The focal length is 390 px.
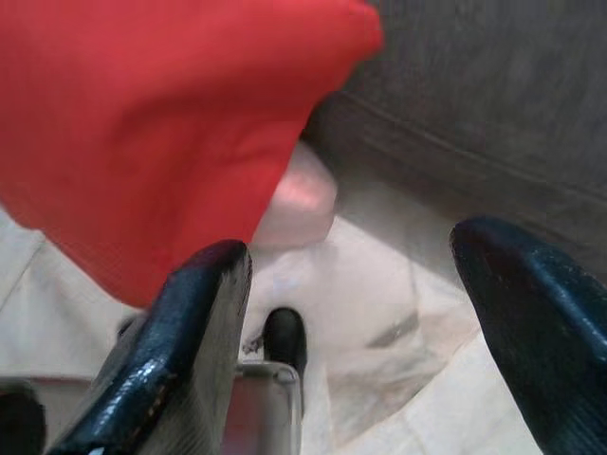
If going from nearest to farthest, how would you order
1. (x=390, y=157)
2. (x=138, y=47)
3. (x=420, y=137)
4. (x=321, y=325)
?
1. (x=138, y=47)
2. (x=420, y=137)
3. (x=390, y=157)
4. (x=321, y=325)

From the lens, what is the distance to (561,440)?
0.07 m

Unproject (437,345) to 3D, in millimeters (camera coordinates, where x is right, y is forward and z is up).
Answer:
(218, 616, -199)

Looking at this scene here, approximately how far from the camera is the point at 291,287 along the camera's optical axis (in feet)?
2.10

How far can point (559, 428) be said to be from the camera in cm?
6.5

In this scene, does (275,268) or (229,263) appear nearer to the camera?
(229,263)

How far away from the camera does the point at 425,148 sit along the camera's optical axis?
0.867 feet

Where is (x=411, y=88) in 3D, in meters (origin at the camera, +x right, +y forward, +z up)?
(0.066, 0.234, 0.081)

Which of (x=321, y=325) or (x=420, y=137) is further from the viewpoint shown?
(x=321, y=325)

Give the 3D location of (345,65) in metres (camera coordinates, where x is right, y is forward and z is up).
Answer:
(0.025, 0.222, 0.090)

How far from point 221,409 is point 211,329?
22mm

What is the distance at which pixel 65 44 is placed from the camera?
0.19 m

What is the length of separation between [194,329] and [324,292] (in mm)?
584

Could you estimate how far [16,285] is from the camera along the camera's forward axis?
69.7 cm

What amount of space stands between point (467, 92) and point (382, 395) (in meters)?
0.53

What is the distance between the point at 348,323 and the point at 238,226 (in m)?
0.36

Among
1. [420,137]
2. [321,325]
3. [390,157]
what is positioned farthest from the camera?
[321,325]

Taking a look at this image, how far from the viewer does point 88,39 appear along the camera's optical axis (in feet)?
0.63

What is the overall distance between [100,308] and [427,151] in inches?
24.75

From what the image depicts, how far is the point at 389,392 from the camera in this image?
61.8 centimetres

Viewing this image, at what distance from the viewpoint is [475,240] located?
8.8cm

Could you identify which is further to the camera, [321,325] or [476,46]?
[321,325]

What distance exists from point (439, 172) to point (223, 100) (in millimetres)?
160
